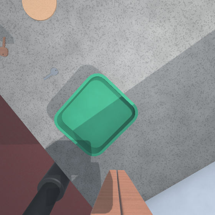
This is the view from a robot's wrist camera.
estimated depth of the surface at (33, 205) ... 367 millimetres
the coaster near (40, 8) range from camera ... 388 millimetres
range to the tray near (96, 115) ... 431 millimetres
